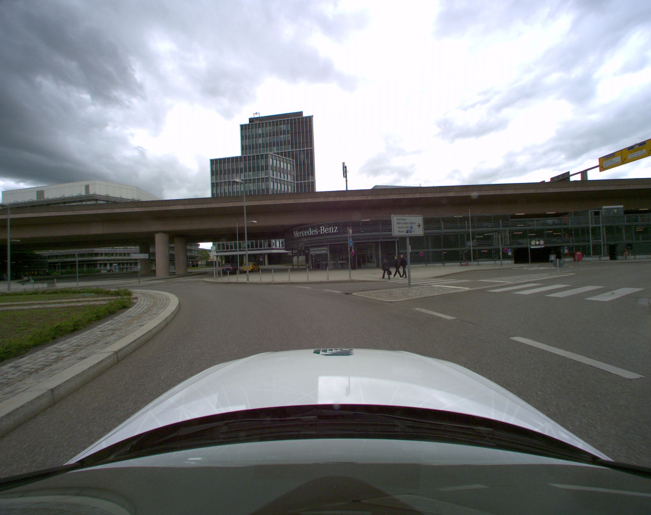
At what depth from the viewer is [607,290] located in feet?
28.9

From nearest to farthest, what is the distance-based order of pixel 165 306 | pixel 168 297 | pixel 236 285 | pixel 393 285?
pixel 165 306 → pixel 168 297 → pixel 393 285 → pixel 236 285

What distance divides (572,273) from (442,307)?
613 inches

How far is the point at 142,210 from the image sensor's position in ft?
123

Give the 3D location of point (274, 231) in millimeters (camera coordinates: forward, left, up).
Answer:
(47118, 10792, 4759)

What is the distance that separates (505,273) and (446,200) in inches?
857

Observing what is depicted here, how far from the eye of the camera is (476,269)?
24.4 m

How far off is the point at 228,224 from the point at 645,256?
62.7 meters

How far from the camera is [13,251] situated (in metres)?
66.6

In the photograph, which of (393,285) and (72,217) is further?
(72,217)

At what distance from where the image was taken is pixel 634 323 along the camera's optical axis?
16.3 ft

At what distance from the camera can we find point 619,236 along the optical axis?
3504 cm

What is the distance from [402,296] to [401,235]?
2.68m

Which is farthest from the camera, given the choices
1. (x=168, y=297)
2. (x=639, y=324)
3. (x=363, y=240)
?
(x=363, y=240)

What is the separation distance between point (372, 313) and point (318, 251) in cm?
3247

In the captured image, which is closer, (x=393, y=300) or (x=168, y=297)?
(x=393, y=300)

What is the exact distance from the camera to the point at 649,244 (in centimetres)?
3492

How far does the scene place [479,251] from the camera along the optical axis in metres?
34.7

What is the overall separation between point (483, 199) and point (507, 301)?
38015 millimetres

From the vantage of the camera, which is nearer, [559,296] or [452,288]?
[559,296]

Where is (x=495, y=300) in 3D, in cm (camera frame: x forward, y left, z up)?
(795, -539, -144)

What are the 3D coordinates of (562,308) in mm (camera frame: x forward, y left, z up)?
(6496, -6199, -1376)

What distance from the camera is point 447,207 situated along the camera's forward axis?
132 feet
